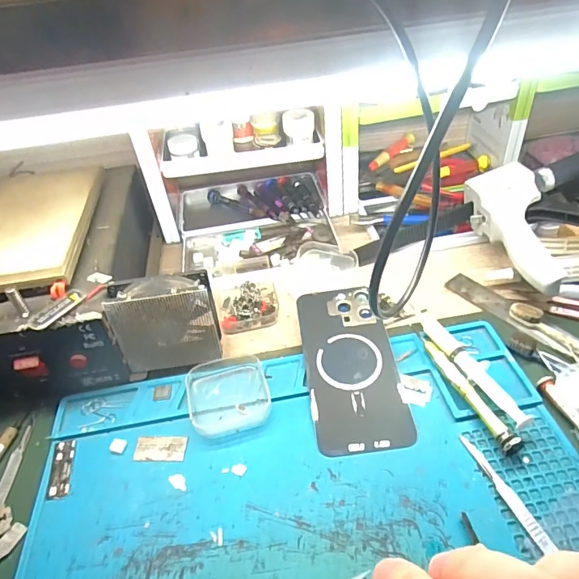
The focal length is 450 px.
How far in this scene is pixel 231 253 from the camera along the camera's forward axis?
513 millimetres

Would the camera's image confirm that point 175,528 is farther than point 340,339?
No

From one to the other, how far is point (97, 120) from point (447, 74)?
35.6 cm

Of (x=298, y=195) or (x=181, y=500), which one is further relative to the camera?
(x=298, y=195)

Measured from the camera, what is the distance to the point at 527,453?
31.5 cm

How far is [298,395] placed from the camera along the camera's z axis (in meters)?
0.362

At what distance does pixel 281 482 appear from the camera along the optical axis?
0.314 m

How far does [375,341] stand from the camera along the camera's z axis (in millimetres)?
386

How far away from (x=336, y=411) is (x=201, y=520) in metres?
0.122

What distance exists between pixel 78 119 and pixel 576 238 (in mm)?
498

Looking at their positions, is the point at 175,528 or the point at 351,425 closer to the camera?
the point at 175,528

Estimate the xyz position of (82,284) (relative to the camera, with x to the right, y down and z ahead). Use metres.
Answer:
(-0.167, -0.004, 0.362)

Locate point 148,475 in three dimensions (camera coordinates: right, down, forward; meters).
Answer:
(-0.102, 0.135, 0.326)

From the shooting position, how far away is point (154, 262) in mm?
514

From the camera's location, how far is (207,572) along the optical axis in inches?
10.91

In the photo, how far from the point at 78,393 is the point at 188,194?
12.65 inches

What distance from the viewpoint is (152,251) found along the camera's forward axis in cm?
52.3

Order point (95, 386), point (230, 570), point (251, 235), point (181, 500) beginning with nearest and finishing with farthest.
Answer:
point (230, 570) < point (181, 500) < point (95, 386) < point (251, 235)

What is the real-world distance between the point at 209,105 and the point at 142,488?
1.257 ft

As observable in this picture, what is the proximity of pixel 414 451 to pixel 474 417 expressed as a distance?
0.177 ft

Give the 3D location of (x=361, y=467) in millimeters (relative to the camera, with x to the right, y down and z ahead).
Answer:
(51, 125, 318)

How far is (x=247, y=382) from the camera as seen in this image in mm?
377

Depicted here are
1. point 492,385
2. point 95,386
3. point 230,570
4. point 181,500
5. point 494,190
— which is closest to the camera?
point 230,570
